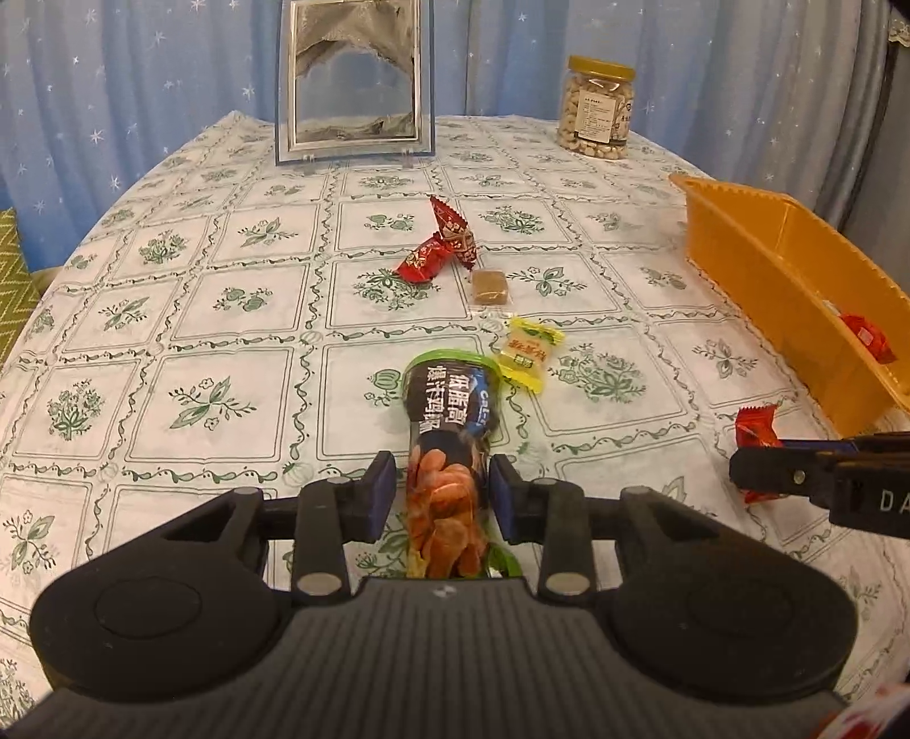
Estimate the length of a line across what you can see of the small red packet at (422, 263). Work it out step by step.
Physical size: about 3.6 cm
Edges: (404, 280), (447, 243)
Apparent size = sqrt((447 - 404)^2 + (280 - 243)^2) = 57 px
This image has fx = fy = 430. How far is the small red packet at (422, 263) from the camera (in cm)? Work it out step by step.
Distance = focal length * physical size / apparent size = 430 * 3.6 / 57 = 27.2 cm
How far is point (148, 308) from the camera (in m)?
0.239
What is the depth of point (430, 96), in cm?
39.5
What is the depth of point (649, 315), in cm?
25.4
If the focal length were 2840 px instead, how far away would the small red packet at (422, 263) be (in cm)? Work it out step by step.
Distance = focal length * physical size / apparent size = 2840 * 3.6 / 57 = 179.4 cm
